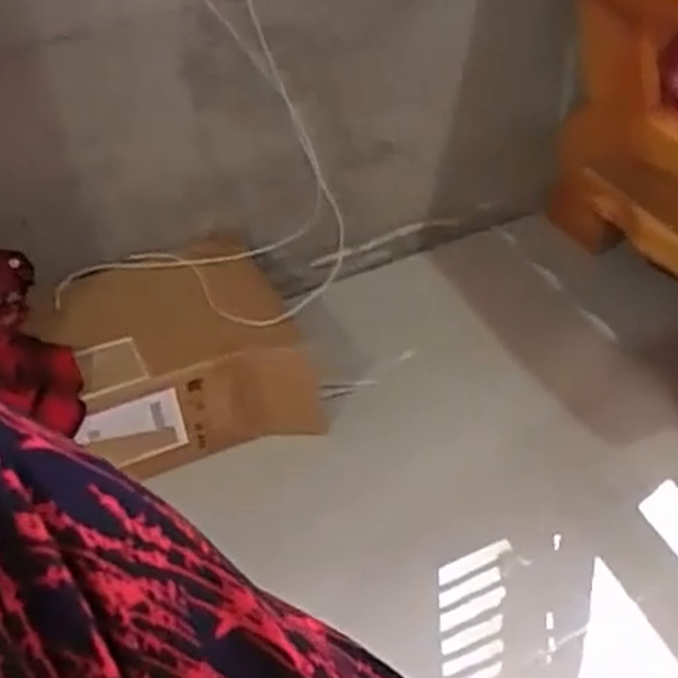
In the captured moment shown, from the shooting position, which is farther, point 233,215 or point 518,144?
point 518,144

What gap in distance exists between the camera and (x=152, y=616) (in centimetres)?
20.9

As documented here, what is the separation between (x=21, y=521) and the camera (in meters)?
0.179

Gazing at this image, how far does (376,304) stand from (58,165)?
0.561 metres

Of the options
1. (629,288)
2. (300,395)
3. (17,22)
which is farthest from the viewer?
(629,288)

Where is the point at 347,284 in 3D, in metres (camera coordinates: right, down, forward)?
(0.016, -0.092, 1.604)

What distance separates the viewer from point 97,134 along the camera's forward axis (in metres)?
1.240

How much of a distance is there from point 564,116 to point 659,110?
0.163 m

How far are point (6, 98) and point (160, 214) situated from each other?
26.5cm

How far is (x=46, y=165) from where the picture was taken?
4.040 ft

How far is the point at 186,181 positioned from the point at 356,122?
1.036 ft

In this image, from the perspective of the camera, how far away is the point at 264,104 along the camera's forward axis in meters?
1.257

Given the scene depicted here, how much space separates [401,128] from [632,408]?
58.9 centimetres

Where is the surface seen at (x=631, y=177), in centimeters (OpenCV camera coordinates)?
(44.4, -24.5, 144.3)

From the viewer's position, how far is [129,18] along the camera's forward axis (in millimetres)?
1157

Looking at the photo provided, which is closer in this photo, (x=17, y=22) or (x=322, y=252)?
(x=17, y=22)

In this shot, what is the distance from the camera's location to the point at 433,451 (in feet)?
4.773

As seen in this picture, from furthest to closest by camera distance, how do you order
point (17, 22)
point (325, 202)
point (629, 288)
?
point (629, 288), point (325, 202), point (17, 22)

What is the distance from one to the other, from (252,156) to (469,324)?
18.10 inches

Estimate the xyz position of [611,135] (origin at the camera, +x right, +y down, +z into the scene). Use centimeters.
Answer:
(43.4, -32.2, 151.3)

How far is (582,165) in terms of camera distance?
5.158 ft

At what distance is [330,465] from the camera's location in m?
1.454
